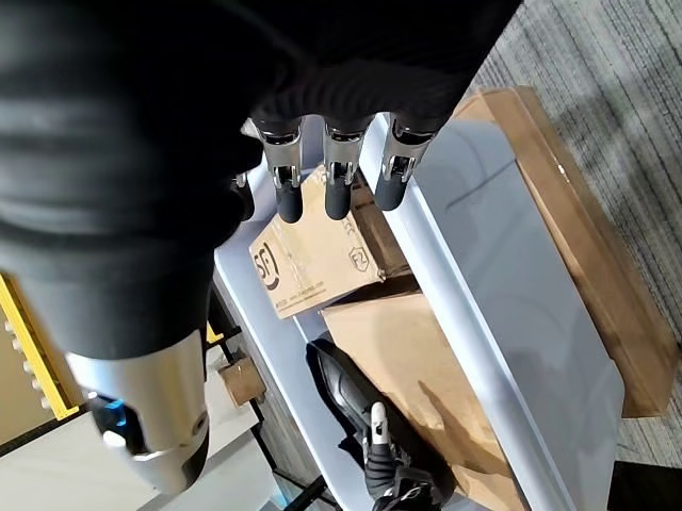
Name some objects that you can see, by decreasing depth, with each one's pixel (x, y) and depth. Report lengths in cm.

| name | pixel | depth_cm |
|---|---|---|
| cardboard box | [633, 331] | 41.1 |
| cardboard box | [399, 343] | 39.1 |
| cardboard box | [318, 259] | 38.2 |
| white plastic bin | [477, 246] | 29.6 |

